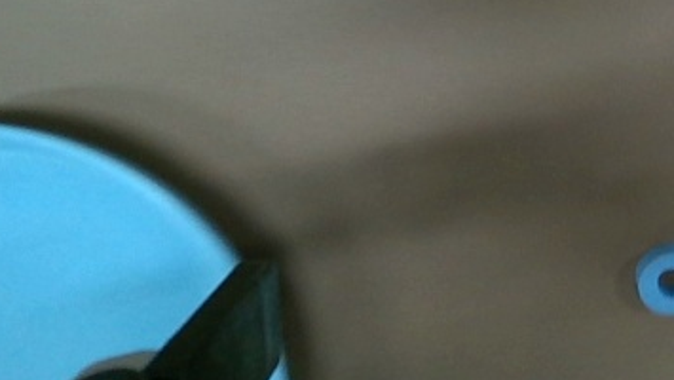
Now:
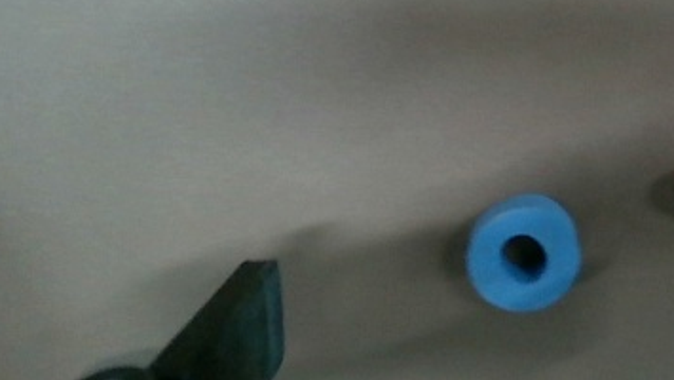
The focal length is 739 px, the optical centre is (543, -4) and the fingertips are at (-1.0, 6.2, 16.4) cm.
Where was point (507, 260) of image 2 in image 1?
[661, 284]
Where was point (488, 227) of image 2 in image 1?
[652, 263]
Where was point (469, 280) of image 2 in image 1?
[638, 294]
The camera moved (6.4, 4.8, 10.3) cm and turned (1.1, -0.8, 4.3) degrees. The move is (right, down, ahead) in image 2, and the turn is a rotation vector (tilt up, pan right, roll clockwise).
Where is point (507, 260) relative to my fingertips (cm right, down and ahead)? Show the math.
Same point in image 1: (661, 284)
Lens distortion: small
With the camera's turn undone = (661, 284) rotated by (-1.1, 0.8, -4.3) degrees = (695, 291)
Shift in x = 695 - 507 = 188 px
Pixels from centre = 695 - 543 = 152 px
Depth = (focal length × move right - pixels from centre × move ahead) / shift = (739 × 6.4 - 152 × 10.3) / 188 = (4729.6 - 1565.6) / 188 = 3164 / 188 = 16.8 cm
Right of the camera = (x - centre x) × depth / focal length = (507 - 543) × 16.8 / 739 = -0.8 cm
Down from the camera = (y - centre y) × depth / focal length = (260 - (-4)) × 16.8 / 739 = 6.0 cm
From the fingertips = (right, down, depth) - fingertips = (-0.8, 6.0, 16.8) - (-1.0, 6.2, 16.4) = (0.2, -0.2, 0.4) cm
If I closed now, would that point be between the fingertips? yes
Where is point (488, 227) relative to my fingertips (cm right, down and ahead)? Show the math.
Same point in image 1: (652, 263)
Lens distortion: small
With the camera's turn undone = (652, 263) rotated by (-1.1, 0.8, -4.3) degrees = (684, 270)
Shift in x = 684 - 488 = 196 px
Pixels from centre = 684 - 543 = 141 px
Depth = (focal length × move right - pixels from centre × move ahead) / shift = (739 × 6.4 - 141 × 10.3) / 196 = (4729.6 - 1452.3) / 196 = 3277.3 / 196 = 16.7 cm
Right of the camera = (x - centre x) × depth / focal length = (488 - 543) × 16.7 / 739 = -1.2 cm
Down from the camera = (y - centre y) × depth / focal length = (227 - (-4)) × 16.7 / 739 = 5.2 cm
From the fingertips = (right, down, depth) - fingertips = (-1.2, 5.2, 16.7) - (-1.0, 6.2, 16.4) = (-0.2, -1.0, 0.3) cm
If I closed now, would that point be between the fingertips? yes
